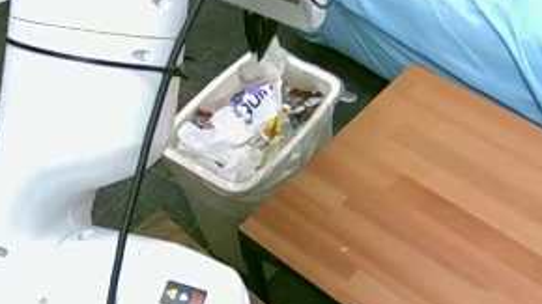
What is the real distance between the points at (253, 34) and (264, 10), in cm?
6.2
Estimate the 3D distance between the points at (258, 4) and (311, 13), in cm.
9.1
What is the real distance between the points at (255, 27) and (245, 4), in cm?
4.3
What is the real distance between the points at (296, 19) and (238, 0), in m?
0.101
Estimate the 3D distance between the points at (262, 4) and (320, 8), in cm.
9.0
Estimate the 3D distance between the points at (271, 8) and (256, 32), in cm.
6.6
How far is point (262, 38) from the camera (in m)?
1.152
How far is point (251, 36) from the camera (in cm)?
116.0
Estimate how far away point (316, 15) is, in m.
1.085
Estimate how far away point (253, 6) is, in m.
1.114
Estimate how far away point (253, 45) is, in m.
1.170
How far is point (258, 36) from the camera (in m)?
1.153
